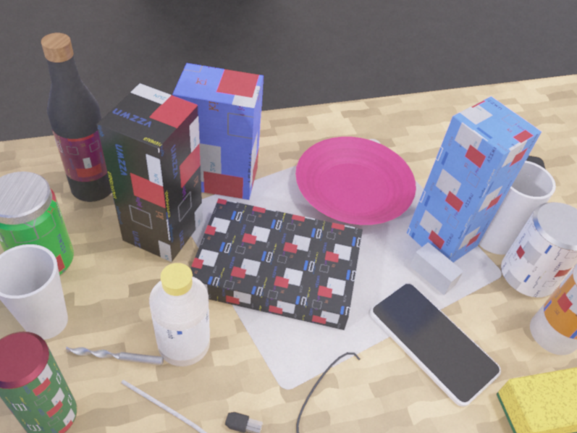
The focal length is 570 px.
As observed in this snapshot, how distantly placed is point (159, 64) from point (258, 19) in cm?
59.4

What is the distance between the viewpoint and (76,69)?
0.647 m

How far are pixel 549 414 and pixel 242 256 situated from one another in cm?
37.9

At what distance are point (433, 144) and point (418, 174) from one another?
3.03 inches

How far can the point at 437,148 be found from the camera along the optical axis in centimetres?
90.8

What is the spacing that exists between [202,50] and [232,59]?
15.1 cm

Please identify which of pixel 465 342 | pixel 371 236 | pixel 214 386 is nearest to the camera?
pixel 214 386

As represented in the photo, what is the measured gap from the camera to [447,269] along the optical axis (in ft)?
2.345

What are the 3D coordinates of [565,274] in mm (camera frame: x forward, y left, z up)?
(697, -338, -70)

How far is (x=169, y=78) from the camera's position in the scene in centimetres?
243.0

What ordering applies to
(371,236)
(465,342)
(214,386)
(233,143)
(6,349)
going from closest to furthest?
(6,349), (214,386), (465,342), (233,143), (371,236)

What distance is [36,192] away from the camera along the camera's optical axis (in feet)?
2.028

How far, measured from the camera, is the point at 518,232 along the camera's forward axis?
2.441ft

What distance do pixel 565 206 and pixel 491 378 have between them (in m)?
0.228

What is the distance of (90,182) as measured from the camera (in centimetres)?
74.9

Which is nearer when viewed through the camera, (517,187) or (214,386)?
(214,386)

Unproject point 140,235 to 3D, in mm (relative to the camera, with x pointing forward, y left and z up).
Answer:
(710, 185, -24)

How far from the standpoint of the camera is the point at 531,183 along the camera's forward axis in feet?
2.461

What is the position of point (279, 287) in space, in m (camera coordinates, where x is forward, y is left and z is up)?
(0.674, 0.010, -0.084)

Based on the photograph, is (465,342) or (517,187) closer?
(465,342)

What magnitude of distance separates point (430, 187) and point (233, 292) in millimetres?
274

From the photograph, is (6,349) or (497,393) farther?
(497,393)

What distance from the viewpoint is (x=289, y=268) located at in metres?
0.693
